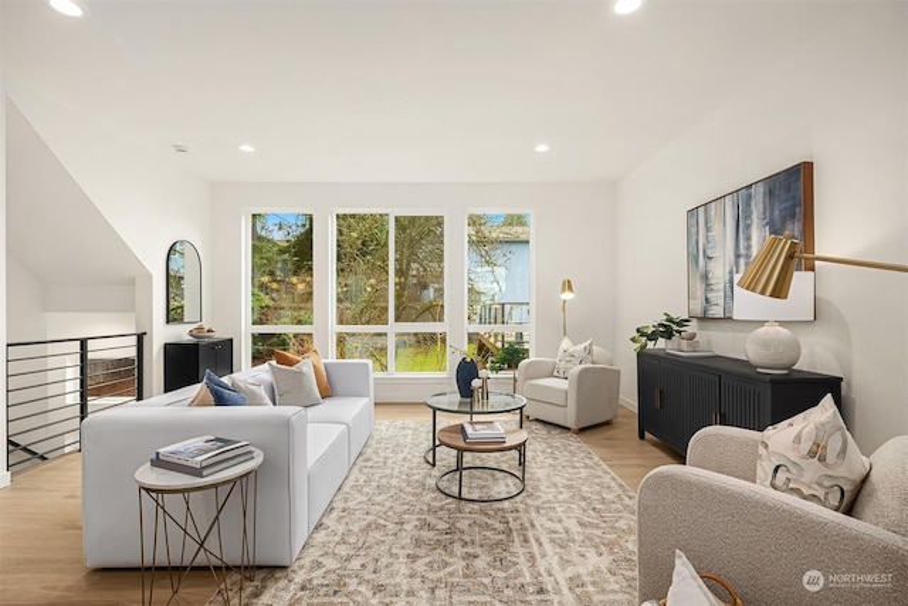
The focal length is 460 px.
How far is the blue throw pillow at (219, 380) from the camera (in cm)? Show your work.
Edge pixels: (205, 370), (236, 392)
True size ≈ 19.1 cm
Apparent size = √((236 − 205)² + (392 − 370)²) = 38 px
Distance = focal length × true size ÷ apparent size = 460 × 19.1 ÷ 38 = 231.2 cm
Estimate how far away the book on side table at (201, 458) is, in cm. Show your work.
Edge pixels: (157, 467), (247, 442)
True size ≈ 35.2 cm
Apparent size = √((247 − 157)² + (467 − 442)²) = 93 px
Distance = focal length × true size ÷ apparent size = 460 × 35.2 ÷ 93 = 174.1 cm
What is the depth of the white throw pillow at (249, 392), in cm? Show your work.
Edge pixels: (227, 377), (272, 405)
True size ≈ 29.8 cm
Apparent size = √((272 − 227)² + (405 − 377)²) = 53 px
Distance = focal length × true size ÷ apparent size = 460 × 29.8 ÷ 53 = 258.6 cm
